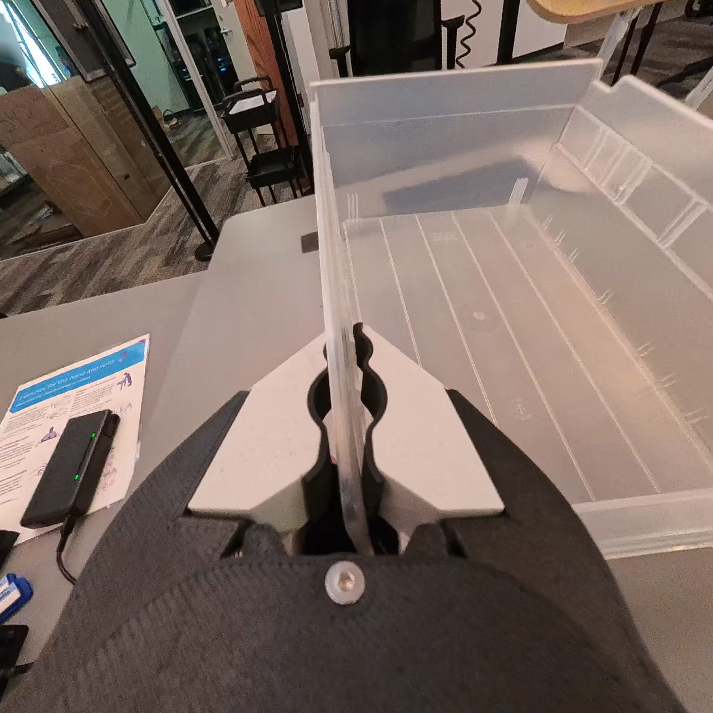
Prompt: Is the spot at pixel (32, 251) further away from the camera than the black power bank seen at (71, 466)?
Response: yes

Prompt: Which is more close to camera, the grey table seen at (235, 310) or the printed leaflet seen at (91, 376)?
Response: It looks like the grey table is nearer.

Prompt: Along the viewing direction, how far away is the spot at pixel (352, 419)? Report lengths in metres.
Response: I'd estimate 0.110 m.

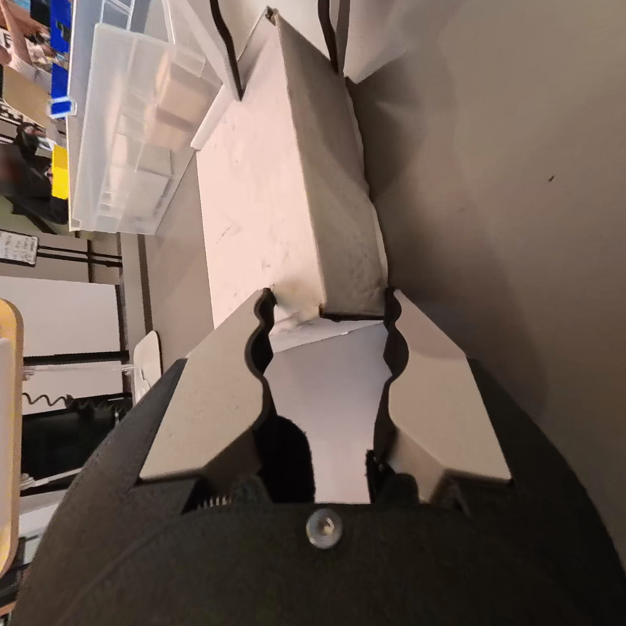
Prompt: Is the closed white mailer box seen at (257, 185) further away from the camera than the grey table seen at (508, 200)?
Response: yes

Prompt: Which is more close to camera, the spot at pixel (15, 123) or the spot at pixel (124, 90)?
Response: It looks like the spot at pixel (124, 90) is nearer.

Prompt: Along the viewing direction, how far away is the spot at pixel (82, 19)? Report lengths in metres.
Response: I'd estimate 0.389 m.

